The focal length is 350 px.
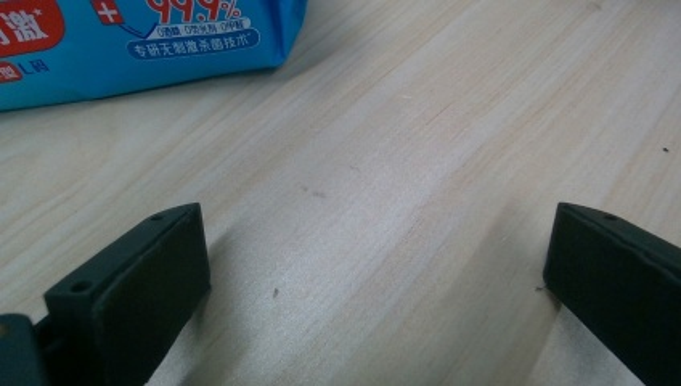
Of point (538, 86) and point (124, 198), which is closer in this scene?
point (124, 198)

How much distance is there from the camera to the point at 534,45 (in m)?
0.140

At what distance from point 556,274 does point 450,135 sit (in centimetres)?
5.5

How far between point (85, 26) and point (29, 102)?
3.9 centimetres

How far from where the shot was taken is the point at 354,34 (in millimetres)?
142

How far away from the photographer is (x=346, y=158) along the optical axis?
0.115 m

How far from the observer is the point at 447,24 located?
0.145 metres

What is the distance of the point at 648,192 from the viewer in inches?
4.32

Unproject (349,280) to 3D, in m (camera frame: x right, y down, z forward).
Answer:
(0.002, 0.024, 0.097)

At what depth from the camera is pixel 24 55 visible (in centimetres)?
10.6

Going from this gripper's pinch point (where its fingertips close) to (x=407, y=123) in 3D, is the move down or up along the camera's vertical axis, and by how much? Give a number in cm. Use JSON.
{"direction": "up", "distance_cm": 2.6}

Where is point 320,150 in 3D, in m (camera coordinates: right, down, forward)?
(-0.007, -0.014, 0.117)

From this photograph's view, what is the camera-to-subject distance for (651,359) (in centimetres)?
6.3

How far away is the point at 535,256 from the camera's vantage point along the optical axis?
10.1cm

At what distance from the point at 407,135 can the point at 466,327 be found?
62mm

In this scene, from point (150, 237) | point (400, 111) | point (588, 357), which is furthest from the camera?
point (400, 111)

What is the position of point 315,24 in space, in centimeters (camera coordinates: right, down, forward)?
(-1.0, -7.0, 14.5)

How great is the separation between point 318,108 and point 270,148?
0.023 meters

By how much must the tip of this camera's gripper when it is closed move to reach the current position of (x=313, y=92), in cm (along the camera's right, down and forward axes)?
(-2.0, -3.9, 1.6)

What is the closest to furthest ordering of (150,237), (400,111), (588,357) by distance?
(150,237) < (588,357) < (400,111)

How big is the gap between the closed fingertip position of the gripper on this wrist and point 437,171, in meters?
0.024

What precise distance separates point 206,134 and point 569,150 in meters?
0.124

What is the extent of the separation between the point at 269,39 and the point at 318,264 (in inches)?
2.94

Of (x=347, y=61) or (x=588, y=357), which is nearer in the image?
(x=588, y=357)

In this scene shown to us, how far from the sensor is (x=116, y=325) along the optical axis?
55 millimetres

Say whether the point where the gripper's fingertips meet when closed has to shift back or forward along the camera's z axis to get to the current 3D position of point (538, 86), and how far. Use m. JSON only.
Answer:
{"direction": "forward", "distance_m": 0.019}
